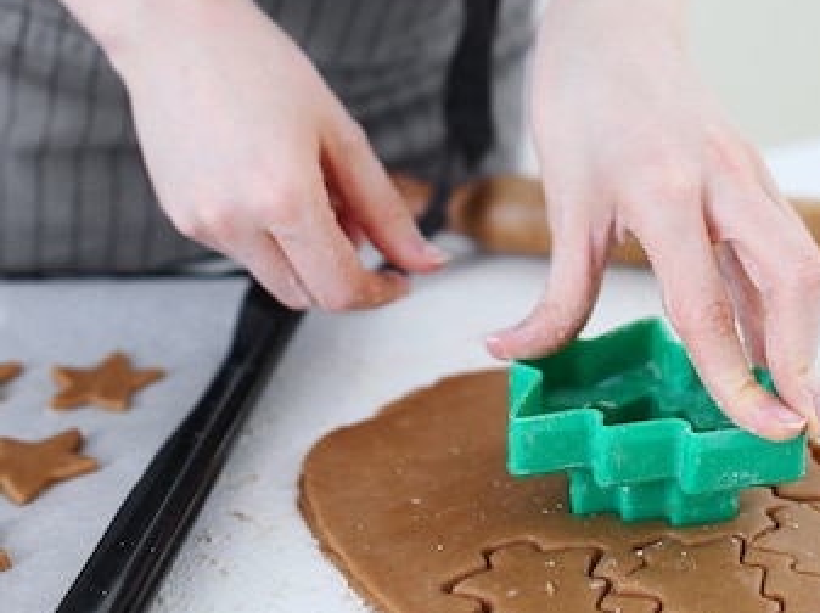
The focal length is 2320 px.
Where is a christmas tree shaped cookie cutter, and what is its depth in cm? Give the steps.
Pixel: (638, 431)
Edges: (512, 387), (794, 480)
Size in pixels = √((794 - 512)² + (480 - 387)²) = 297 px
Real size ≈ 9.5 cm
Depth = focal length · real size / size in pixels = 2320 · 9.5 / 297 = 74.2 cm
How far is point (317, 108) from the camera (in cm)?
77.7
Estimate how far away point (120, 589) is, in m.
0.688
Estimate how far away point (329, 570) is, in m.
0.732
